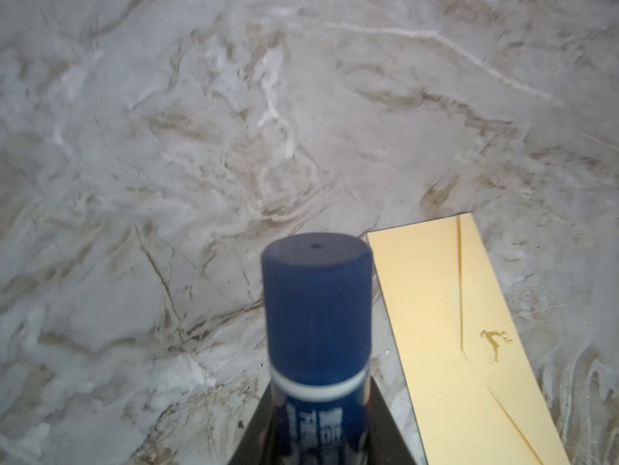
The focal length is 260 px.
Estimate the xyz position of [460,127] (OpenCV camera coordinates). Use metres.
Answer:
(0.172, -0.110, 0.289)

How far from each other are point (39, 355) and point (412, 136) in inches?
14.70

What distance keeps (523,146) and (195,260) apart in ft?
1.188

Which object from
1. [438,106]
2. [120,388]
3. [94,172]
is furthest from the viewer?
[438,106]

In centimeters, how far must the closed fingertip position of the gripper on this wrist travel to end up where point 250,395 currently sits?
13.1

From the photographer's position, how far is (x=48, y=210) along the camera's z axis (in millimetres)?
243

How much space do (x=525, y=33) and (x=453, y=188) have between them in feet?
0.880

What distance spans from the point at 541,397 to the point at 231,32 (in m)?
0.465

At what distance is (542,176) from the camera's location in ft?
0.885

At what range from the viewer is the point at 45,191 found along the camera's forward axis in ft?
0.819

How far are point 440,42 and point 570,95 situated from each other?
173 millimetres

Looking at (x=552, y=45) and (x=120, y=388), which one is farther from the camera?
(x=552, y=45)

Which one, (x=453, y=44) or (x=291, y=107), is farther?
(x=453, y=44)

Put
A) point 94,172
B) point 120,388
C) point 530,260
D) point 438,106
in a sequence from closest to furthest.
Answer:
1. point 120,388
2. point 530,260
3. point 94,172
4. point 438,106

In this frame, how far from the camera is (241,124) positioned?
11.03 inches

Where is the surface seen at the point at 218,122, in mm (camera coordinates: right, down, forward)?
(-93, -105, 280)

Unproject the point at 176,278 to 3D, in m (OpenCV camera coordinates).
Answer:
(-0.111, 0.037, 0.225)

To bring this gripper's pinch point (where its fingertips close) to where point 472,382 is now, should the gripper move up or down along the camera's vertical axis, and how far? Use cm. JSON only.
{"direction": "down", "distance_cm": 5.9}

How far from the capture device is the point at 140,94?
289mm

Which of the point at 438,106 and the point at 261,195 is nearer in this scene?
the point at 261,195

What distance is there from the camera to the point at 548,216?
0.832ft

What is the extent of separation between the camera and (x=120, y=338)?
0.209 meters

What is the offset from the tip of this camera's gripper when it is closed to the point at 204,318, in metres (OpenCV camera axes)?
(-0.090, 0.011, 0.123)

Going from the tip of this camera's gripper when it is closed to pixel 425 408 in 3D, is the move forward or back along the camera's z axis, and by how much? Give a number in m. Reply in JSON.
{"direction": "forward", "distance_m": 0.101}

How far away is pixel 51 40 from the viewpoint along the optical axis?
0.311 meters

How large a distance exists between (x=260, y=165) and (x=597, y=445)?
364mm

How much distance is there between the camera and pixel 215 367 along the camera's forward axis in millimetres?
202
